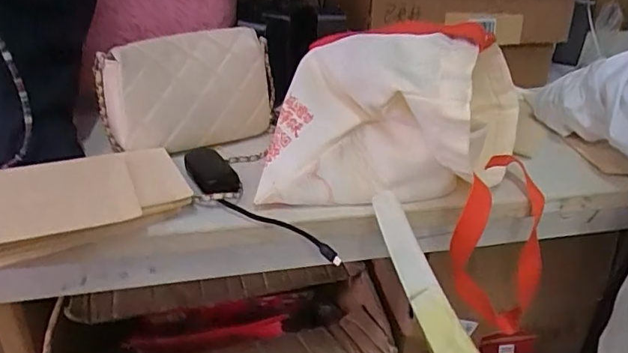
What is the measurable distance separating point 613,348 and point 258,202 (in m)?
0.45

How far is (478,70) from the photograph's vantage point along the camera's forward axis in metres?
0.60

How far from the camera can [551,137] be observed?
753mm

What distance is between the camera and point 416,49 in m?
0.51

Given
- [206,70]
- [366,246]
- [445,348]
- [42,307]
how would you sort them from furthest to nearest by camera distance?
[42,307] > [206,70] > [366,246] > [445,348]

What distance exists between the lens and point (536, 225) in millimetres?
602

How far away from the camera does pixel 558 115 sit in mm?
709

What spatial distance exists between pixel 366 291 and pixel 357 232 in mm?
384

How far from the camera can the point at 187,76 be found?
23.72 inches

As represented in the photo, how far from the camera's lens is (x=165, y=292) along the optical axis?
0.81m

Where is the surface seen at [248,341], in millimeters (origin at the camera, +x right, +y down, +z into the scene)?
(-107, 270, 839)

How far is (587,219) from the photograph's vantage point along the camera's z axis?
0.63m

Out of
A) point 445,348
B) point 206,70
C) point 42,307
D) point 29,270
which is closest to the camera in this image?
point 445,348

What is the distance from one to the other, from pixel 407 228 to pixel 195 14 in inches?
16.14

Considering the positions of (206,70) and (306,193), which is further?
(206,70)

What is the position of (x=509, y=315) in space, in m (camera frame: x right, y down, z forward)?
(0.254, 0.179, 0.664)

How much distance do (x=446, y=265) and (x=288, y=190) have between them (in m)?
0.23

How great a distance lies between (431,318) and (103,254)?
12.07 inches

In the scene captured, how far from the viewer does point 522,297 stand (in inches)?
25.40

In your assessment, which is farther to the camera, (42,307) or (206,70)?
(42,307)

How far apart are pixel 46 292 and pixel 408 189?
38.3 centimetres

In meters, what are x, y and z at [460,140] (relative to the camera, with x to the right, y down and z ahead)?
(0.131, -0.032, 0.460)

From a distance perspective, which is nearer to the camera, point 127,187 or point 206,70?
point 127,187
